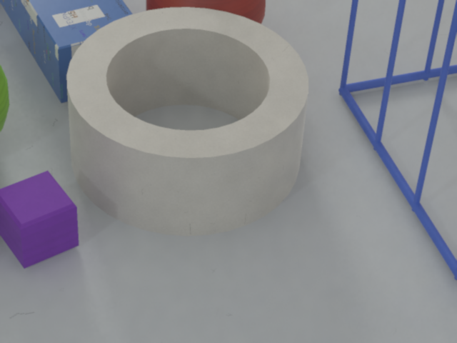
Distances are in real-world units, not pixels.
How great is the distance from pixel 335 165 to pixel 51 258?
14.8cm

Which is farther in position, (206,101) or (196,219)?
(206,101)

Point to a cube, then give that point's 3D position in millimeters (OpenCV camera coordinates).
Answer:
[37, 219], at (-82, 21, 510)

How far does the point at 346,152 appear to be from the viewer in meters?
0.592

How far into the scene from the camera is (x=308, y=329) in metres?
0.507

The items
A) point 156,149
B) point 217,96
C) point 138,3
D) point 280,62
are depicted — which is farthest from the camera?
point 138,3

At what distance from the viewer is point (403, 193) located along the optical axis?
56.7 centimetres

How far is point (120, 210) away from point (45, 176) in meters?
0.039

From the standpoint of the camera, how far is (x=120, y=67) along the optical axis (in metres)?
0.573

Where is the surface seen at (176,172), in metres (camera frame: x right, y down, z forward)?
(-0.022, 0.000, 0.518)

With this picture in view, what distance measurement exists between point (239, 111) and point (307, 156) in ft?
0.140

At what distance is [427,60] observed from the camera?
629 millimetres

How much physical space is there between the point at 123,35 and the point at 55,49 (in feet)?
0.126

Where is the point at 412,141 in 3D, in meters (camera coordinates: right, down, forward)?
(0.093, -0.015, 0.600)

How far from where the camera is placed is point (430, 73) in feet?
2.082

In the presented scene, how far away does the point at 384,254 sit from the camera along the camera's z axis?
0.541 m

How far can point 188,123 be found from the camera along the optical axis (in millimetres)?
602

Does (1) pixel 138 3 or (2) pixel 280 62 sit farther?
(1) pixel 138 3
